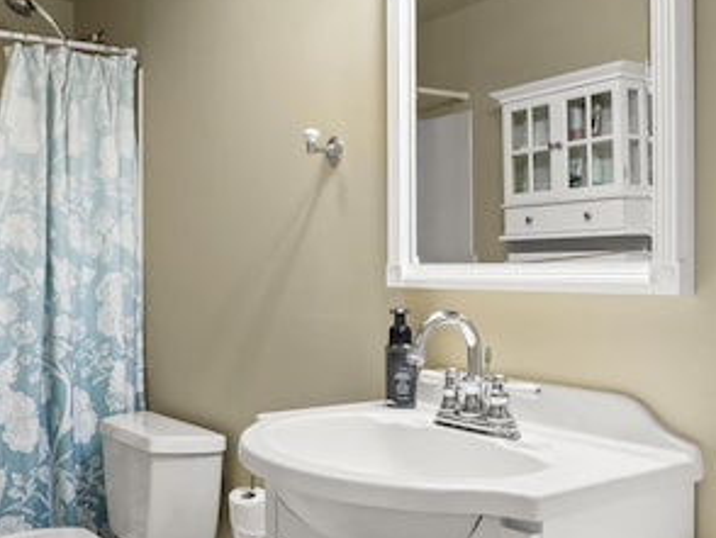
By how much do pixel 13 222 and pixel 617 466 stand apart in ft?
6.72

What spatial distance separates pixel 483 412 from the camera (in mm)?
1489

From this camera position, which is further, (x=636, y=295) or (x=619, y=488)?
(x=636, y=295)

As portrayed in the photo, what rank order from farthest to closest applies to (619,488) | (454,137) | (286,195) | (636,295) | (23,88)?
1. (23,88)
2. (286,195)
3. (454,137)
4. (636,295)
5. (619,488)

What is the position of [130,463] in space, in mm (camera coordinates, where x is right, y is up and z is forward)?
(-696, -593, 2399)

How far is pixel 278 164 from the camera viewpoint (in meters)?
2.22

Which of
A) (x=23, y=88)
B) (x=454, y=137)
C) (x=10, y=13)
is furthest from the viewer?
(x=10, y=13)

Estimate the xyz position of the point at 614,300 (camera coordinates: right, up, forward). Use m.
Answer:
(0.43, -0.06, 1.43)

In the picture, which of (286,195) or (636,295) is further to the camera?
(286,195)

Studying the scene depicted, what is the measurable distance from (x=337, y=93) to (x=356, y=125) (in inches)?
4.5

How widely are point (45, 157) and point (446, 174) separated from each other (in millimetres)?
1510

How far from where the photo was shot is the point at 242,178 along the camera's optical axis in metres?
2.37

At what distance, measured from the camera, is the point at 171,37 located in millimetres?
2736

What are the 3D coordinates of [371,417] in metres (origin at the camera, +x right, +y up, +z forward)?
(0.02, -0.29, 1.58)

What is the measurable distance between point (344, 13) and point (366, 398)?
0.93 metres

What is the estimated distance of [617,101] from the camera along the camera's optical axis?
143 centimetres

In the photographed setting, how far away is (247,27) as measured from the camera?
235 centimetres

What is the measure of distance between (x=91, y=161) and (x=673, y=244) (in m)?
1.99

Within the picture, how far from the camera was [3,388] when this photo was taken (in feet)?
8.23

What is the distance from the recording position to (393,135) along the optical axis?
1.83 m

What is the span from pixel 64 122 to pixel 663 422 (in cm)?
210

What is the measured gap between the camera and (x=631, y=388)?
1407 millimetres
